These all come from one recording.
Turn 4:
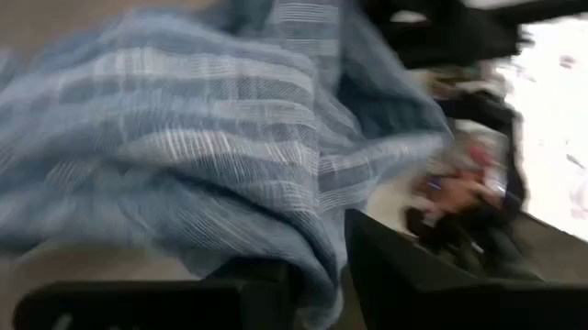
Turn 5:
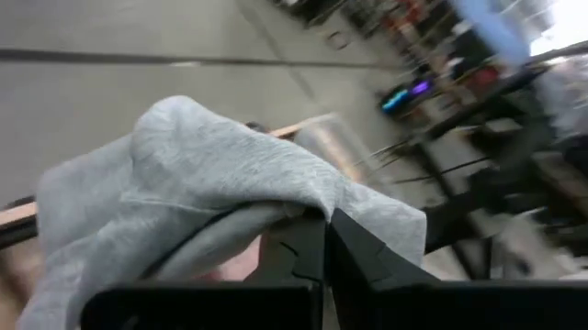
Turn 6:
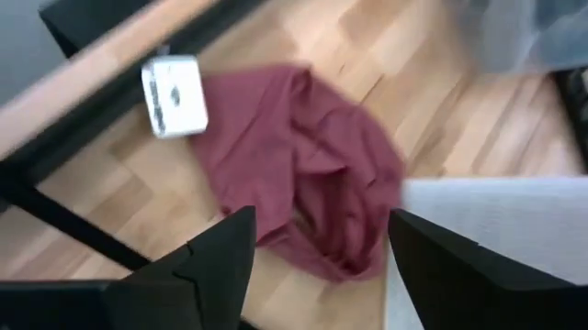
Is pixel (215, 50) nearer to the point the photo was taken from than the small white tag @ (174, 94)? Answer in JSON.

{"result": false}

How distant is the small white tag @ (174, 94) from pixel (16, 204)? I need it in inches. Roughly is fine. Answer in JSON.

{"result_in": 4}

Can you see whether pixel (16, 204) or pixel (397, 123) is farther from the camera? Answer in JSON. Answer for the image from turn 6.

{"result": "pixel (397, 123)"}

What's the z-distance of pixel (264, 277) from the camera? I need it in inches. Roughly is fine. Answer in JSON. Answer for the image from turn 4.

{"result_in": 2}

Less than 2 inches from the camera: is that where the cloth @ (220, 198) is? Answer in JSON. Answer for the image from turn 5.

{"result": false}

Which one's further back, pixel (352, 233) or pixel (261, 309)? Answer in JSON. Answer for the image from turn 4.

{"result": "pixel (352, 233)"}

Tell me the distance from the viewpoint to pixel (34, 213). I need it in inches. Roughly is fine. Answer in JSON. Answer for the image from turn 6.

{"result_in": 7}

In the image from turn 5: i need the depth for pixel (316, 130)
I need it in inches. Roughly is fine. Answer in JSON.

{"result_in": 24}

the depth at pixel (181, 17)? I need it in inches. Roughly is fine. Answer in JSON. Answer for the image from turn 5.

{"result_in": 91}

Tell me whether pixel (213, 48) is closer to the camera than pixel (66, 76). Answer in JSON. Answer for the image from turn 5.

{"result": false}

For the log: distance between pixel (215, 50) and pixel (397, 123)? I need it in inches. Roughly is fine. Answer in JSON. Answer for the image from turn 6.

{"result_in": 8}

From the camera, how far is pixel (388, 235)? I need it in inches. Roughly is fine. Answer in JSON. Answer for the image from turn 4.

{"result_in": 3}

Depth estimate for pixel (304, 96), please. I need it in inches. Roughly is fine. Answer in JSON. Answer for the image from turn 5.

{"result_in": 115}

